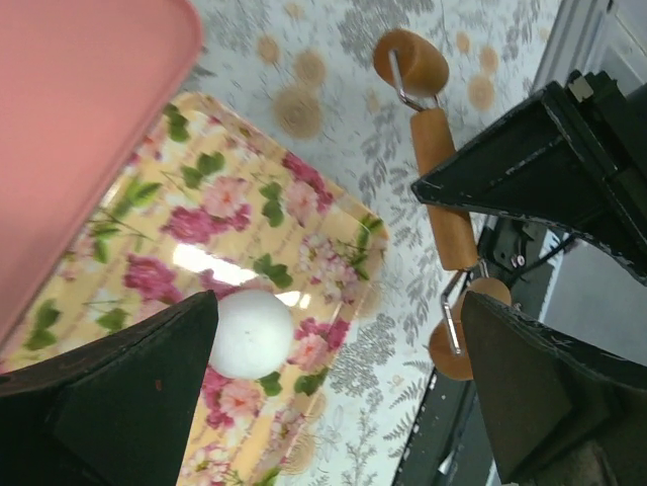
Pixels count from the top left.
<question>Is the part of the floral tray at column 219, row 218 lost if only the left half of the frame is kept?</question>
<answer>No.</answer>
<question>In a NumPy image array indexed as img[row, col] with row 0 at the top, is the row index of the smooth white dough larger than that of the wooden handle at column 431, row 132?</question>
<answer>Yes.</answer>
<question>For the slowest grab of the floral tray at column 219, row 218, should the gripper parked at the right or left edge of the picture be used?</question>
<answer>Right.</answer>
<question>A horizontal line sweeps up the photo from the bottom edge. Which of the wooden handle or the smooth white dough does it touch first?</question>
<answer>The smooth white dough.</answer>
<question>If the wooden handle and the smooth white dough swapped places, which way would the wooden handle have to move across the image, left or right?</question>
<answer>Left.</answer>
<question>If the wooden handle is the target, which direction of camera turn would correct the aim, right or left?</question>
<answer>Right.</answer>
